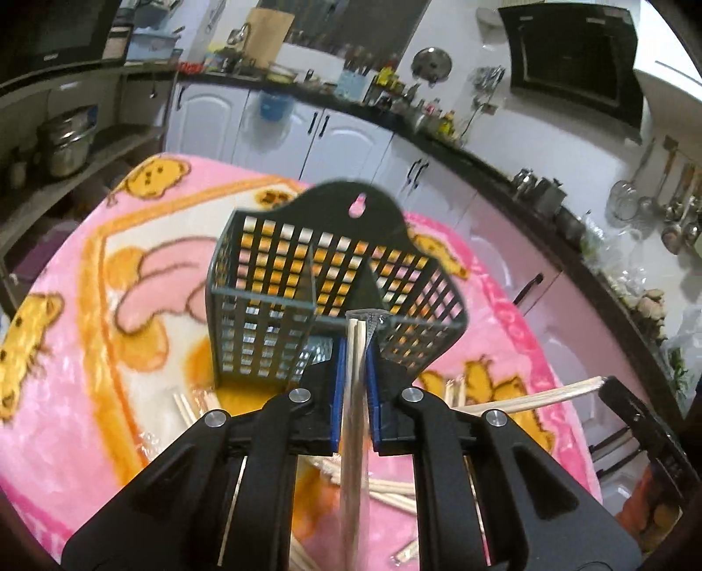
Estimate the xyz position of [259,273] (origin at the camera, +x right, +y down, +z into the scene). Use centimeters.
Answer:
(-7.6, -0.5, 21.9)

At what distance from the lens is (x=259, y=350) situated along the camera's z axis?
0.569ft

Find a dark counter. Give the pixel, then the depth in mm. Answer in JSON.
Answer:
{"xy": [504, 197], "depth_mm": 616}

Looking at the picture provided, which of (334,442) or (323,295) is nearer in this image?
(334,442)

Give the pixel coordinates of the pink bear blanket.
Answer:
(88, 352)

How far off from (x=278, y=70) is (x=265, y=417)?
6.075ft

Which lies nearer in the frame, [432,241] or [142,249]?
[142,249]

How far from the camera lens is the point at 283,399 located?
0.252 feet

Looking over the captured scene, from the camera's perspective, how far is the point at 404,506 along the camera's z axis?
0.15 m

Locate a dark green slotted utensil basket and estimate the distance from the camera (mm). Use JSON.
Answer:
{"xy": [271, 308], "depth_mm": 149}

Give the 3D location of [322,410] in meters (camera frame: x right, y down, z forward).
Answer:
(-0.009, 0.040, 0.076)

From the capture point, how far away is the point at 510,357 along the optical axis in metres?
0.35

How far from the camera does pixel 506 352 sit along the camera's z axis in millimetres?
371

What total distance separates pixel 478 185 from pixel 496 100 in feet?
3.94

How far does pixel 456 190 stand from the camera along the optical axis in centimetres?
84.0

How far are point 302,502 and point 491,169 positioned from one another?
130.6 cm

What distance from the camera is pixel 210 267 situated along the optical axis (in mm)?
130

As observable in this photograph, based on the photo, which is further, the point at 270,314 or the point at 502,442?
the point at 270,314

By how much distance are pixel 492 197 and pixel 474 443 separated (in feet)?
2.48

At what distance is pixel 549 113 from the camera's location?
0.93 metres
